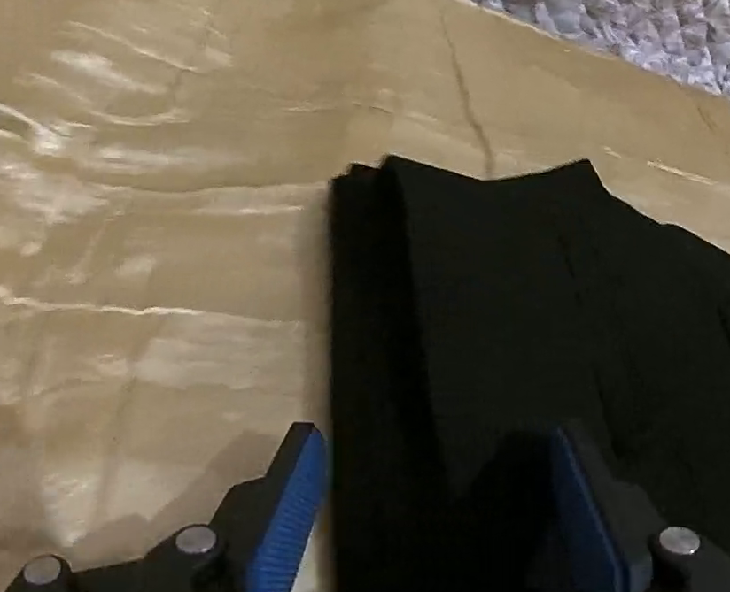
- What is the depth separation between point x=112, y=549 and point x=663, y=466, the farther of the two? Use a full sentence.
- The difference in camera distance, point x=663, y=466 minus point x=112, y=549, is 3.6 centimeters.
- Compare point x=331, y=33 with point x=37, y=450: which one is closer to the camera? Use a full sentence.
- Of point x=331, y=33 and point x=37, y=450, the shallower in depth is point x=37, y=450.
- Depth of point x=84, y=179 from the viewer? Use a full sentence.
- From the look of it, point x=84, y=179 is 17.5 centimeters from the camera.
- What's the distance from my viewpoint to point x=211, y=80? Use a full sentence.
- From where the picture was taken, point x=211, y=80 is about 23.2 centimeters away.
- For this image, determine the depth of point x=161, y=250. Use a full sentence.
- The camera is separated from point x=161, y=250 by 16.4 centimeters.
